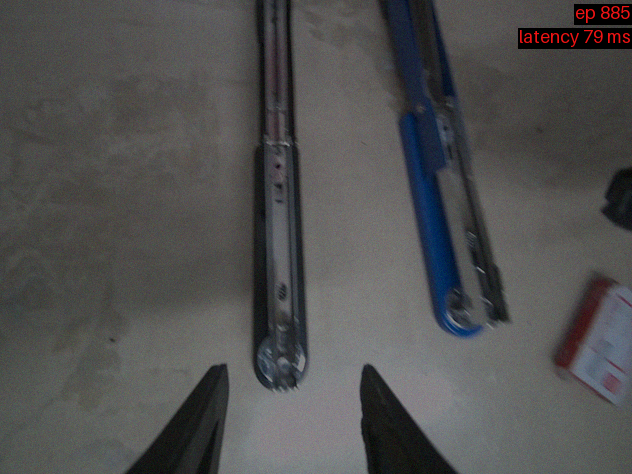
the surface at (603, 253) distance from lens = 224 millimetres.
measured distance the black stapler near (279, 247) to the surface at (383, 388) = 99 millimetres.
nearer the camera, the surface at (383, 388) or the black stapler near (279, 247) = The surface at (383, 388).
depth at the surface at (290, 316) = 164 millimetres.
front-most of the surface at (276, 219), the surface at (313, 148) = The surface at (276, 219).
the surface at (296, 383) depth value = 173 millimetres.
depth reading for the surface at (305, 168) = 191 millimetres.
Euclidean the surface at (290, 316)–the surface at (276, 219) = 57 millimetres.
